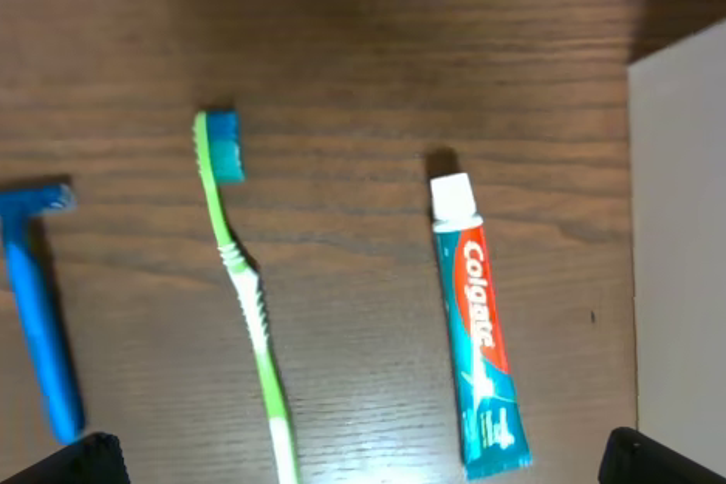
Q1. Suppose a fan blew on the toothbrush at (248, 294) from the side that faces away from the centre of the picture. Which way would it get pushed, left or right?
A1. right

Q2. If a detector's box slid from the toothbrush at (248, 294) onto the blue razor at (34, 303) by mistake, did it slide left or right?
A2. left

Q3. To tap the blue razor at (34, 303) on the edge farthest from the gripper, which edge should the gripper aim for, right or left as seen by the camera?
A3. left

